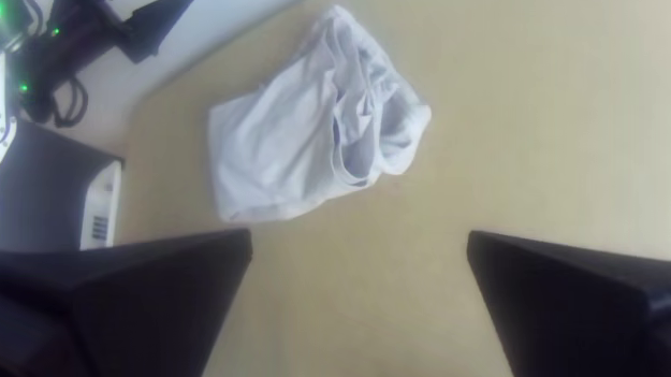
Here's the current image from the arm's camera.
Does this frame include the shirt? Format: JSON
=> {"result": true}
